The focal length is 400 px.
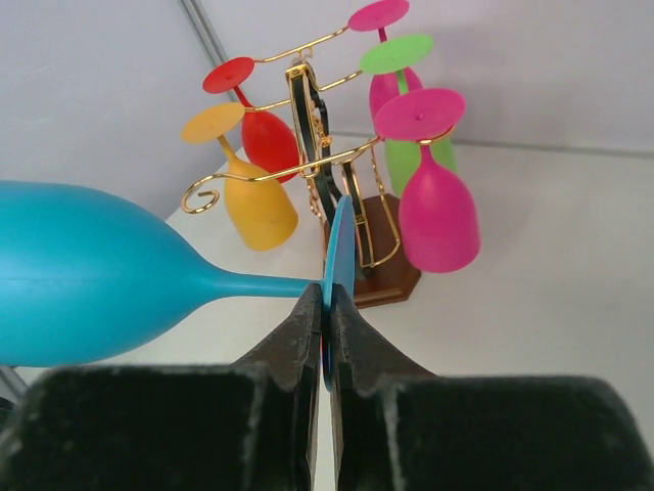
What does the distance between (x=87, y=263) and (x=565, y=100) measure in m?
0.67

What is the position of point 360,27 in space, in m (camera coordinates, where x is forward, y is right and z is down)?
(0.472, 0.036, -0.259)

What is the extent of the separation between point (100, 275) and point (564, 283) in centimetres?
49.3

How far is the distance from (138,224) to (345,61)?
69.5 centimetres

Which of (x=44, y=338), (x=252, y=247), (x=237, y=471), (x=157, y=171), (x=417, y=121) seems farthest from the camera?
(x=157, y=171)

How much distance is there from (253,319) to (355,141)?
0.44 m

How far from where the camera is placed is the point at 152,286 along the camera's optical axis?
0.483ft

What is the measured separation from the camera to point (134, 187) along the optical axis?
847 millimetres

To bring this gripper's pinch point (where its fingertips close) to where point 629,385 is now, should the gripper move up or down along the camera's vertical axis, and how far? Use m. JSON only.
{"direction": "down", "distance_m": 0.118}

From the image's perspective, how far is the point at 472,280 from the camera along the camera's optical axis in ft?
1.70

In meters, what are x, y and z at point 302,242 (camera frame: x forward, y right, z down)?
(0.663, -0.045, -0.004)

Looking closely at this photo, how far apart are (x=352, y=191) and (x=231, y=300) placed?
9.94 inches

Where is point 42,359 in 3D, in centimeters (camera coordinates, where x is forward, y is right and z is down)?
(14.7, -10.7, 4.2)

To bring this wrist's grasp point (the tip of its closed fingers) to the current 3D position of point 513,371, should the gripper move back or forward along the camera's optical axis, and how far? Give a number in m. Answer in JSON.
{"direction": "forward", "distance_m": 0.275}

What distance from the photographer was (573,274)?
0.48m

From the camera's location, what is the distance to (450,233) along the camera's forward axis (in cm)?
38.5

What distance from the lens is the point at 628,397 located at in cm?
37.5

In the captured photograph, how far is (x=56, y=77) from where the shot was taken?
69.4 centimetres

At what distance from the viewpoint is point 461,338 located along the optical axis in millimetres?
467

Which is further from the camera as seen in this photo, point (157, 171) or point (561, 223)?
point (157, 171)

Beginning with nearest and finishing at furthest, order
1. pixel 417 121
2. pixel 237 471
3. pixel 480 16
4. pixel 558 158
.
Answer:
pixel 237 471, pixel 417 121, pixel 480 16, pixel 558 158

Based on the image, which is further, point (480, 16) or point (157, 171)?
point (157, 171)

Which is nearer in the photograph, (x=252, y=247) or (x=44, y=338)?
(x=44, y=338)

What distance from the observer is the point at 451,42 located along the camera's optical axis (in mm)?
622

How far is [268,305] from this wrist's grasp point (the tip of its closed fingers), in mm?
460

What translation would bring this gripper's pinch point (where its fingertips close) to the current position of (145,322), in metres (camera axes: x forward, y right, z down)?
(0.001, -0.068, 0.012)

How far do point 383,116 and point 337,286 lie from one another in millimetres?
247
